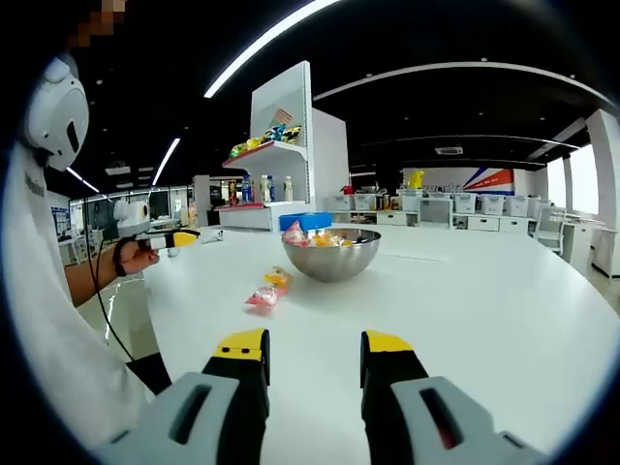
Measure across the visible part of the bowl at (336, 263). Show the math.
Physical size ≈ 15.7 cm
Edges: (288, 255), (375, 255)
Size in pixels = 375 − 288 = 87 px
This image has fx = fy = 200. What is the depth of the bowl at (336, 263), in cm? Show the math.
Distance from the camera = focal length × physical size / size in pixels = 200 × 15.7 / 87 = 36.1 cm
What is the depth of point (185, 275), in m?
0.442
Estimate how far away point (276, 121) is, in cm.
145.9
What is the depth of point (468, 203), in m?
1.820
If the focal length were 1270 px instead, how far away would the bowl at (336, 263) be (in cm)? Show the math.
Distance from the camera = focal length × physical size / size in pixels = 1270 × 15.7 / 87 = 229.2 cm
